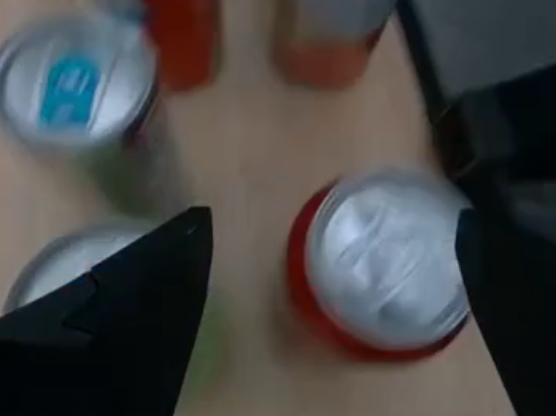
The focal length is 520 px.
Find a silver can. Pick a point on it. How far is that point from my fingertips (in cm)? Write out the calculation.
Where the fingertips would meet: pixel (340, 234), depth ≈ 11.0 cm
Silver can: pixel (72, 83), depth ≈ 16.1 cm
Ahead = object depth - fingertip depth = 16.1 - 11.0 = 5.1 cm
Right of the fingertips ≈ -7.9 cm
Down from the fingertips ≈ -3.8 cm
Straight-line distance = sqrt(ahead^2 + right^2 + down^2) = sqrt(5.1^2 + (-7.9)^2 + (-3.8)^2) = 10.1 cm
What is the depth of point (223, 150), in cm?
30.1
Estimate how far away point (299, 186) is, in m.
0.30
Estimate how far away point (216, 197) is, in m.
0.29
